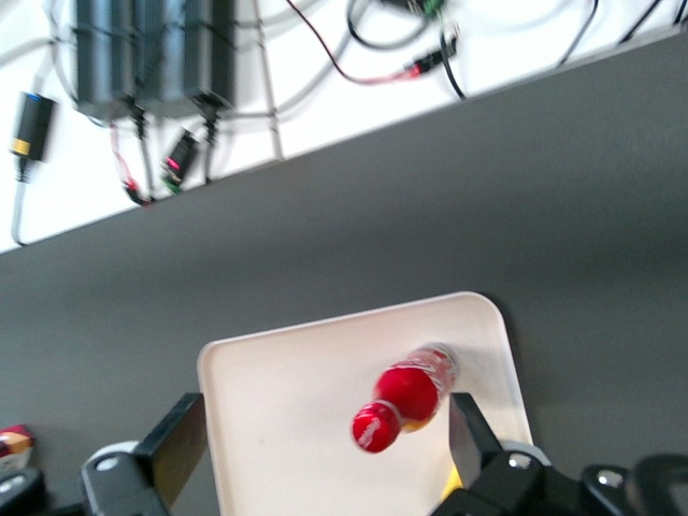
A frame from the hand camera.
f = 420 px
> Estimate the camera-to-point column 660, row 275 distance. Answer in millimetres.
354
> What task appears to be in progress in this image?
Picking or placing items at a tray
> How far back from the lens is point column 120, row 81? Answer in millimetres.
543
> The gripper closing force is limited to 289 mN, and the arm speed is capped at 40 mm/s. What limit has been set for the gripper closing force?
289 mN
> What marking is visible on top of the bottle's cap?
White lettering or logo
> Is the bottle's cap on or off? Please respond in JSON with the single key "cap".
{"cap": "on"}
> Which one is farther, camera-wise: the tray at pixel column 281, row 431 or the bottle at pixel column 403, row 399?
tray
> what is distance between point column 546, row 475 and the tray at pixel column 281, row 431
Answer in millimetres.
446
